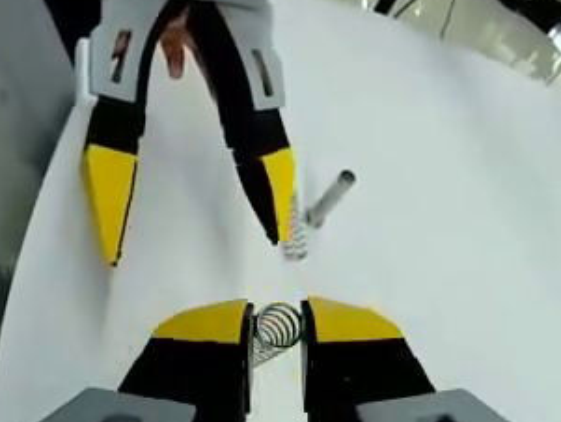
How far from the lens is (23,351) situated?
7.07 inches

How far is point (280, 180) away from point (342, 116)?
0.206 meters

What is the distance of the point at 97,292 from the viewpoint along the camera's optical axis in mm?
216

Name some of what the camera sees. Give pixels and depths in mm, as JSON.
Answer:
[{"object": "spring", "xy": [278, 325], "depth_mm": 131}]

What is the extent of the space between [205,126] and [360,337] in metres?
0.255

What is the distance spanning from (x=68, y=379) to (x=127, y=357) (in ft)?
0.125

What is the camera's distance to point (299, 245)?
0.920 feet

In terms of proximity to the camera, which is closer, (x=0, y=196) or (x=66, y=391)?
(x=66, y=391)

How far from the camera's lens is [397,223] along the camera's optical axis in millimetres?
326

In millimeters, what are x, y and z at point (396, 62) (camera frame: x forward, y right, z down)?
(477, 154, -189)

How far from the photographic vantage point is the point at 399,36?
1.723 feet

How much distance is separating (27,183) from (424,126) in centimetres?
39.4

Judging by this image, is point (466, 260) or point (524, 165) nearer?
point (466, 260)

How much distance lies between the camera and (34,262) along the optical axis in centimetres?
20.9

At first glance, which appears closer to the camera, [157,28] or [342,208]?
[157,28]

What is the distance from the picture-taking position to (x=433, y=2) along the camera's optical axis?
109.60 inches

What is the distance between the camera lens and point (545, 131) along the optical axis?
54.4 cm

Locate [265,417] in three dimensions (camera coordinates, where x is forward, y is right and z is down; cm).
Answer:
(21.1, -0.7, 12.3)
